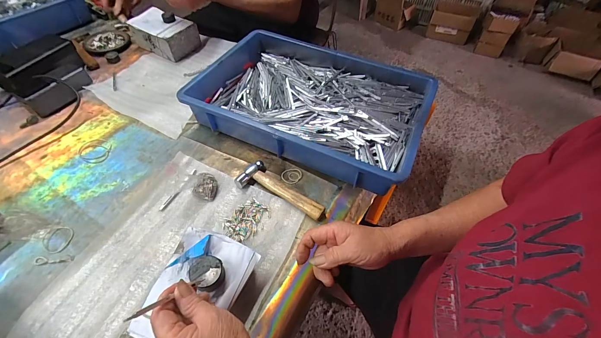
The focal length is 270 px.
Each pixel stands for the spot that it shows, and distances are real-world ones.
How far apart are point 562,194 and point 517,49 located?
5.440 feet

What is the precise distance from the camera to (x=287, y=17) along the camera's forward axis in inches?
29.47

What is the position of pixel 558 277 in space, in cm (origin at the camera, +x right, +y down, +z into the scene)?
(17.2, 7.2, 18.3)

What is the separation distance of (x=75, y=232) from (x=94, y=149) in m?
0.171

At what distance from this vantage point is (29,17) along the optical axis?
0.672m

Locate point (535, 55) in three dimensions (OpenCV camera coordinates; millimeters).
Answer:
(1156, -560, 1354)

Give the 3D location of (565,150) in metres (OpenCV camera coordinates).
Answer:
(0.223, -0.016, 0.232)

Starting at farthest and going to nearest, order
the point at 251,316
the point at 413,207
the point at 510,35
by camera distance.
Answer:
the point at 510,35, the point at 413,207, the point at 251,316

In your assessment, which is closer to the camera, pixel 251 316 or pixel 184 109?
pixel 251 316

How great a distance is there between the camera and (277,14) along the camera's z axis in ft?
2.410

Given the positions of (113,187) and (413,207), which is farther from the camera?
(413,207)

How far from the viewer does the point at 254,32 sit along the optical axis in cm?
61.6

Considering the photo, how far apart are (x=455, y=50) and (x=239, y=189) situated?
5.079ft

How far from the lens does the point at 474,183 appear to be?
1071 mm

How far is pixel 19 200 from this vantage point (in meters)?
0.439

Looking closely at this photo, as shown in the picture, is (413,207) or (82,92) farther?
(413,207)

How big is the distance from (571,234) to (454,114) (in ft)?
4.122

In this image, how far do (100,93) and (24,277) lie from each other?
37.8 cm

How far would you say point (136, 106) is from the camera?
22.30 inches

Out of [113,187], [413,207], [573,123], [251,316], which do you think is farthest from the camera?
[573,123]

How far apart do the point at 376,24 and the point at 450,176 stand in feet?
3.613

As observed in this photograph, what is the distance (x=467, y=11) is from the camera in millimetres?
1467

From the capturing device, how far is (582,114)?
1196mm
